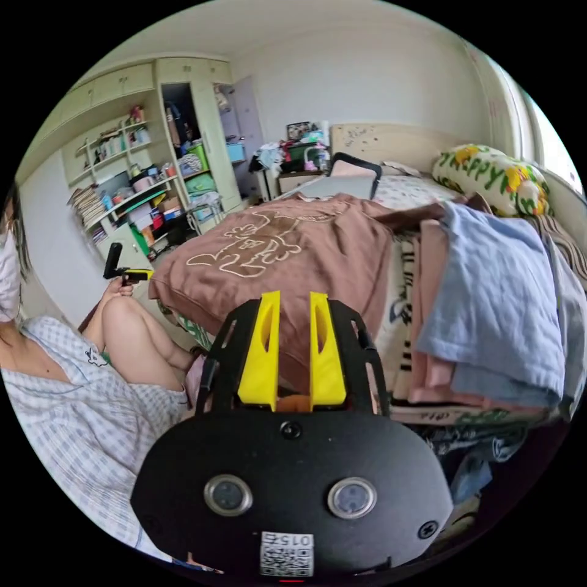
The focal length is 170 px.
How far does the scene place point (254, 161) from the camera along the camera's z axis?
1656 millimetres

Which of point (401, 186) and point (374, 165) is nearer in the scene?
point (401, 186)

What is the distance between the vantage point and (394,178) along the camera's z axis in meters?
1.12

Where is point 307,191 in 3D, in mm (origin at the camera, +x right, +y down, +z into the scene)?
(65, -596, 872)

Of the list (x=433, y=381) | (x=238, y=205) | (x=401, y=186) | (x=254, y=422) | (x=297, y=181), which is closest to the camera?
(x=254, y=422)

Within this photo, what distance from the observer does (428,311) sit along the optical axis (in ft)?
0.64

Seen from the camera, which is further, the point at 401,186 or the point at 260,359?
the point at 401,186

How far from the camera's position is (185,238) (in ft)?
5.74

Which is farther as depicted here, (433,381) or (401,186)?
(401,186)

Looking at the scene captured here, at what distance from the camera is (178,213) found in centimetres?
163.5

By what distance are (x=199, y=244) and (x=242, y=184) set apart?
2721mm

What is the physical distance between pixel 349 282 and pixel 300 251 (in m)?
0.13

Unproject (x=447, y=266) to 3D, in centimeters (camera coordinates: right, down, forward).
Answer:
(21.9, -4.3, 18.9)

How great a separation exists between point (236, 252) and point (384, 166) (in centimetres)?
166.8

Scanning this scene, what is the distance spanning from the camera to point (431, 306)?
19.3cm

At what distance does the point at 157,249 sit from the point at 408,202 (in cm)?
271.1

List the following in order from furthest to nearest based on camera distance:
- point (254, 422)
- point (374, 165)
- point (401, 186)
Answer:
point (374, 165) → point (401, 186) → point (254, 422)

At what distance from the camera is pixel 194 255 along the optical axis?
1.357 ft

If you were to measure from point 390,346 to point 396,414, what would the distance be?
0.13 metres

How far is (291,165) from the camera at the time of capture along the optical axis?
1.65 metres

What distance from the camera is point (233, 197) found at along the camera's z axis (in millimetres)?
2208

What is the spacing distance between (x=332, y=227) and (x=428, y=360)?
14.01 inches

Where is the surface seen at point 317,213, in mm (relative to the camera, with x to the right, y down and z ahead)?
(68, -259, 498)
